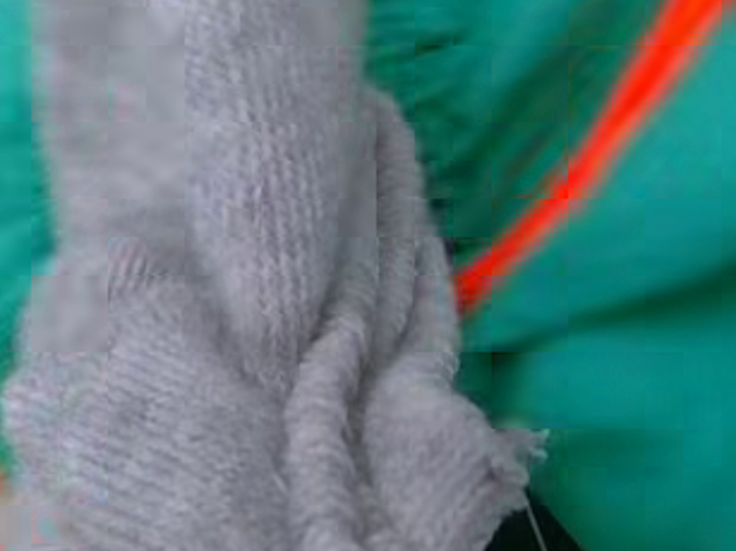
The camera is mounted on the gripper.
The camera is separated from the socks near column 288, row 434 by 6.4 cm.
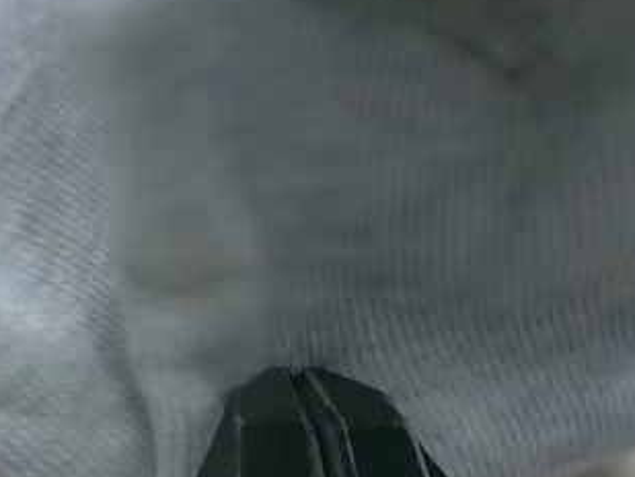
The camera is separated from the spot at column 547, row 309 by 9.3 cm.
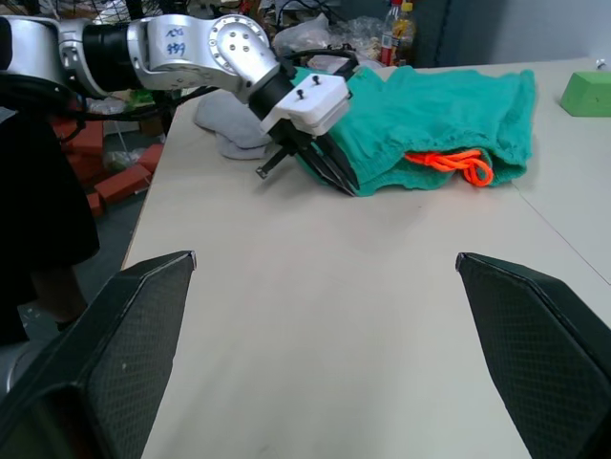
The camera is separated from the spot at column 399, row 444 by 18.9 cm.
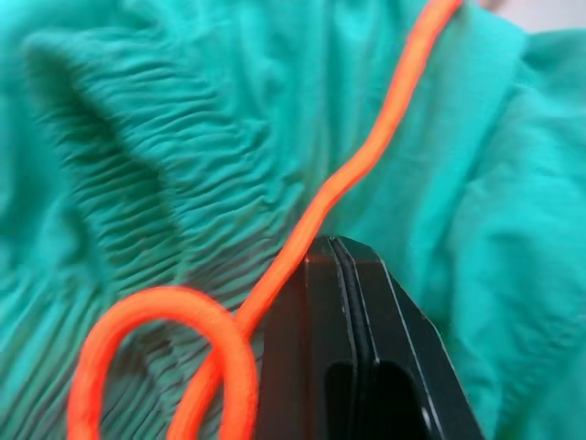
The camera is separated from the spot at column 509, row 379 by 8.1 cm.
